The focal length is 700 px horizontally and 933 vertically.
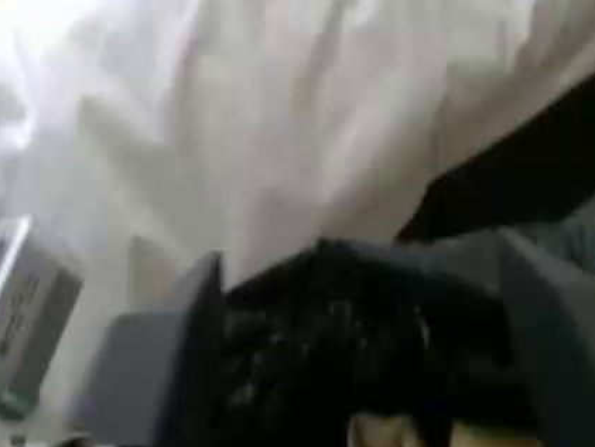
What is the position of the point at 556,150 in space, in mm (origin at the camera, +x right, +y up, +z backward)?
(249, 53, -665)

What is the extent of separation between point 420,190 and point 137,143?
0.241 m

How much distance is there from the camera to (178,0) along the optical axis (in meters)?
0.503

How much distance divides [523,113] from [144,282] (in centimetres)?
34.0

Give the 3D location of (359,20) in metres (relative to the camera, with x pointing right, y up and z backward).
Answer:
(0.048, 0.116, -0.531)

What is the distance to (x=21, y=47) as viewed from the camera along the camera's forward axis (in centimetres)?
47.5

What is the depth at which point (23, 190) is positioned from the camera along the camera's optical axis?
46.8 cm

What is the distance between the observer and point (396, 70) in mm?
535

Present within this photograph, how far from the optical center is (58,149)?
0.474 metres

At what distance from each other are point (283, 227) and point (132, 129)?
122 millimetres

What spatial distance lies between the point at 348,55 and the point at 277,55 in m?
0.054

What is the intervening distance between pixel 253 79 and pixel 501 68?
20.3 centimetres

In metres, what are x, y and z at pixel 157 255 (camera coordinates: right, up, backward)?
(-0.099, -0.017, -0.497)

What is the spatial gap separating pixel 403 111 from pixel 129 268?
22.3cm

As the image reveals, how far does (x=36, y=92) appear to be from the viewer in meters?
0.473

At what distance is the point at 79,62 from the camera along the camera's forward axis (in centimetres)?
48.2

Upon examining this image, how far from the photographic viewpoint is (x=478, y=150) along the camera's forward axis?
23.84 inches

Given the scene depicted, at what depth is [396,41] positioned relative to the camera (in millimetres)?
536
